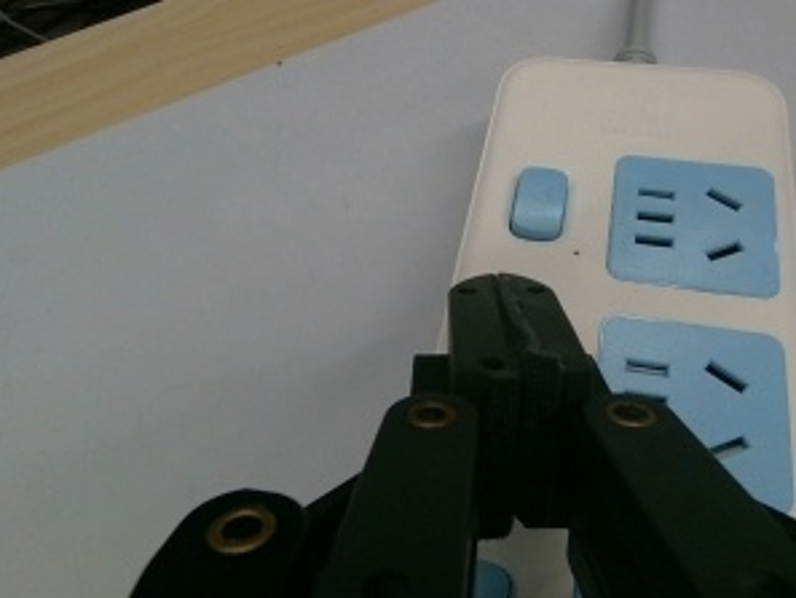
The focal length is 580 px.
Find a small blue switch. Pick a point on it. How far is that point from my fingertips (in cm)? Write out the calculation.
Where the fingertips would meet: at (508, 332), depth ≈ 11.2 cm
Small blue switch: at (537, 202), depth ≈ 12.9 cm
Forward = object depth - fingertip depth = 12.9 - 11.2 = 1.7 cm
Right of the fingertips ≈ 0.8 cm
Down from the fingertips ≈ -2.9 cm
Distance = sqrt(forward^2 + right^2 + down^2) = sqrt(1.7^2 + 0.8^2 + (-2.9)^2) = 3.5 cm
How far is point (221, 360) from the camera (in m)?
0.153
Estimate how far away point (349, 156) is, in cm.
18.3
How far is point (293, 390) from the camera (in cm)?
14.7
